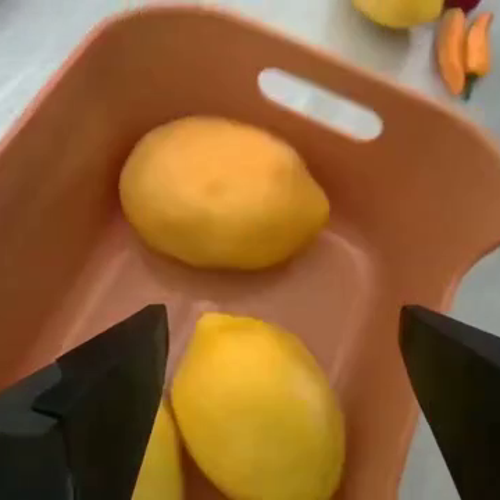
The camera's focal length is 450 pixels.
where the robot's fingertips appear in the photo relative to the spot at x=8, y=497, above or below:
above
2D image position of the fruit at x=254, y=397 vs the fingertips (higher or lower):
lower
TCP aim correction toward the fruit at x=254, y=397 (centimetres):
0.7 to the left; 2.8 down
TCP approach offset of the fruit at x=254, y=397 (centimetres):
1.2
